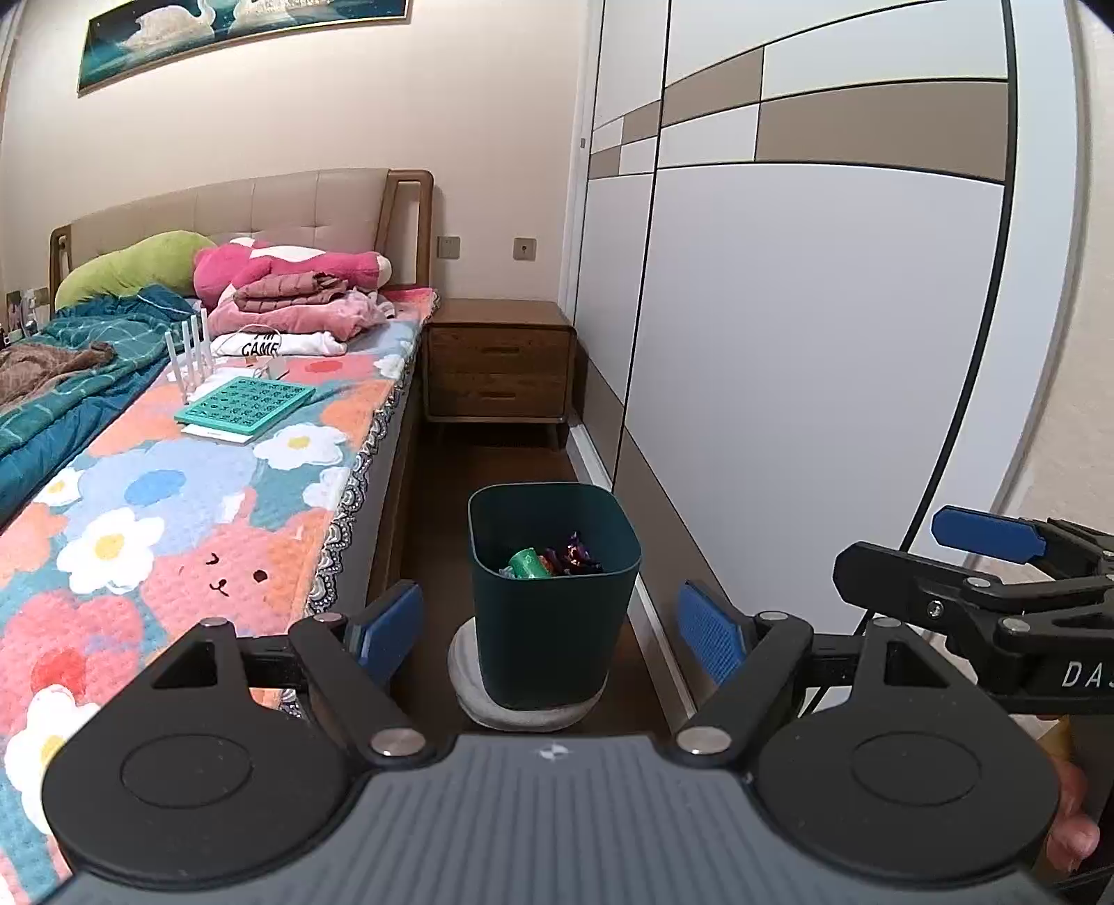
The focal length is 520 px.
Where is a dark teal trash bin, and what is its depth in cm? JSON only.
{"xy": [554, 627], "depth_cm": 63.8}
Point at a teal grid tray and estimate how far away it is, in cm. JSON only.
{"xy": [244, 408], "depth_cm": 82.0}
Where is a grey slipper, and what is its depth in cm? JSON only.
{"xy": [481, 690], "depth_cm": 74.3}
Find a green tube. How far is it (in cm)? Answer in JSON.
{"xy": [528, 562], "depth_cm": 77.1}
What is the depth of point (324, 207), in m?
1.532
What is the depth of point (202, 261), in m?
1.299
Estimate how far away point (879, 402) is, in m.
0.424
